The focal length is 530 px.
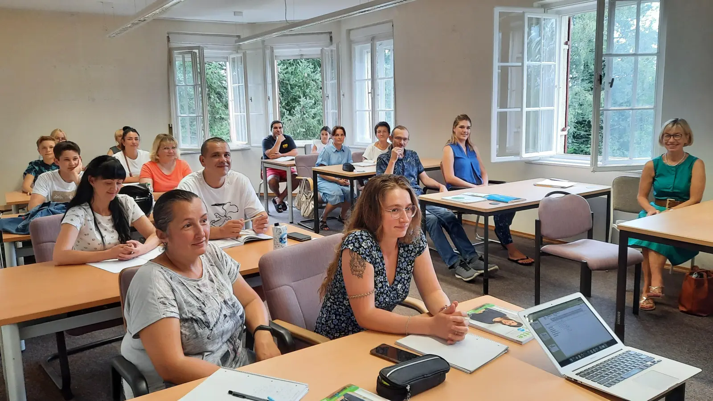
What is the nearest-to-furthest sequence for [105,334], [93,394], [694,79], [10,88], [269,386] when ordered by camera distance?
[269,386] < [93,394] < [105,334] < [694,79] < [10,88]

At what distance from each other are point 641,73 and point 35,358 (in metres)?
5.05

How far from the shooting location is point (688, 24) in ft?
14.5

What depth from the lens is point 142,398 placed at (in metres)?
1.36

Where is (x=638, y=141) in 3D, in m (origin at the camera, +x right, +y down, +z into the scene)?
(2.49, -0.52, 4.71)

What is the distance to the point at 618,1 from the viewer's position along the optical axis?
4426 millimetres

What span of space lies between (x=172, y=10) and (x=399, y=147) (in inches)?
175

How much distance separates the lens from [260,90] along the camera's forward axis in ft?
29.5

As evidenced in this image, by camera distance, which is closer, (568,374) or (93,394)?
(568,374)

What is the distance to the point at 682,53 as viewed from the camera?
4.50 meters

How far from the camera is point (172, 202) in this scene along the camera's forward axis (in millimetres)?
1808

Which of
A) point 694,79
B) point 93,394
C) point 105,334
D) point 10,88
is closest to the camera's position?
point 93,394

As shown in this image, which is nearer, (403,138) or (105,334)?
(105,334)

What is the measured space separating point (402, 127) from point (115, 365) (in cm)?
387

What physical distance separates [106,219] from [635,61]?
431 cm

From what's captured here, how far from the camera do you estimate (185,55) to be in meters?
8.25

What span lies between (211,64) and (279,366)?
27.0ft

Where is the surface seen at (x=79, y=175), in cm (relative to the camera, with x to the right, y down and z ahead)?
(-232, -21, 446)

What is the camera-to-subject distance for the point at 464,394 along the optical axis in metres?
1.34

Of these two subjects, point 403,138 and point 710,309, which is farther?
point 403,138

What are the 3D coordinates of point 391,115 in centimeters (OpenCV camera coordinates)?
(51, -125, 782)

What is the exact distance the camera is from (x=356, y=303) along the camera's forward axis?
1.82 metres

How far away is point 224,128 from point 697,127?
6.93 metres
